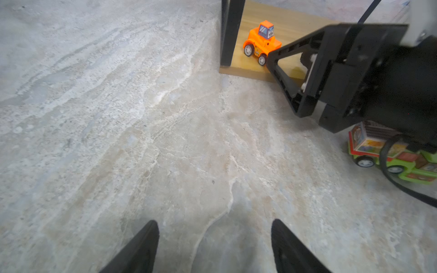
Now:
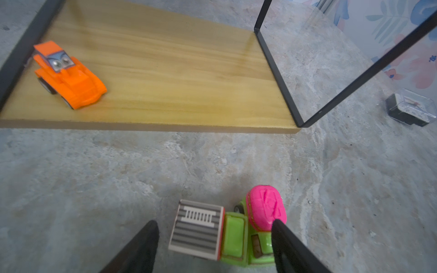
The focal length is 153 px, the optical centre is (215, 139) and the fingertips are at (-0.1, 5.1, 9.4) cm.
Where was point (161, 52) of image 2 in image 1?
[296, 37]
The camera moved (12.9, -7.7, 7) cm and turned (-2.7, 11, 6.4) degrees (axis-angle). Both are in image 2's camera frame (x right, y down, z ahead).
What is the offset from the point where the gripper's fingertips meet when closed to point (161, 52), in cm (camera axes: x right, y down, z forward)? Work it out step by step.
Same point in image 1: (296, 37)
Lens distortion: small
With the camera's turn undone = (296, 37) rotated by (2.7, -11, -6.4) degrees = (252, 28)
Shift in x = 252 - 161 = 91 px
Pixels from centre = 252 - 215 = 37 px
Depth = (focal length * move right - pixels from centre * move ahead) / shift = (153 * 12.9 - 37 * 7) / 91 = (1973.7 - 259) / 91 = 1714.7 / 91 = 18.8 cm
Right of the camera: about -6.5 cm
Down from the camera: about -10.0 cm
From the fingertips = (right, down, depth) - fingertips = (-6.5, -10.0, 18.8) - (-0.1, 5.1, 9.4) = (-6.4, -15.1, 9.4) cm
If I closed now, would that point be between the fingertips? no
